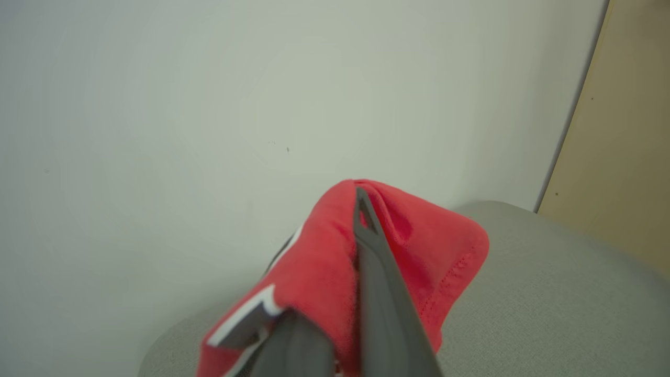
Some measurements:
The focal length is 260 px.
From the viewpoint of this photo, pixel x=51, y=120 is 25.1 cm away.
